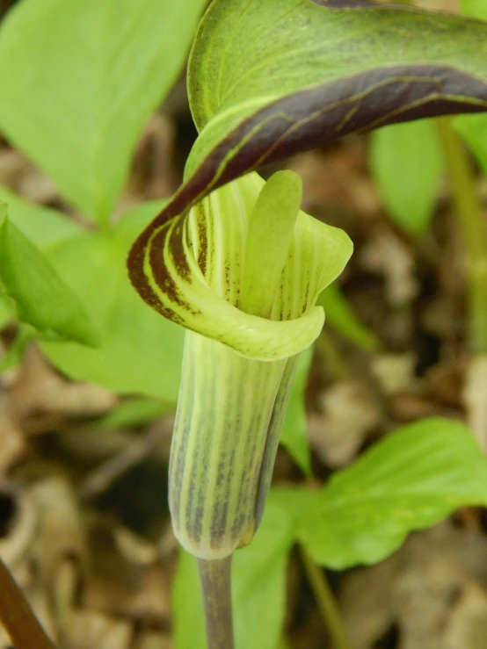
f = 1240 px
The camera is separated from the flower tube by 18.9 centimeters.
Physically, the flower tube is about 6.3 centimeters in length.
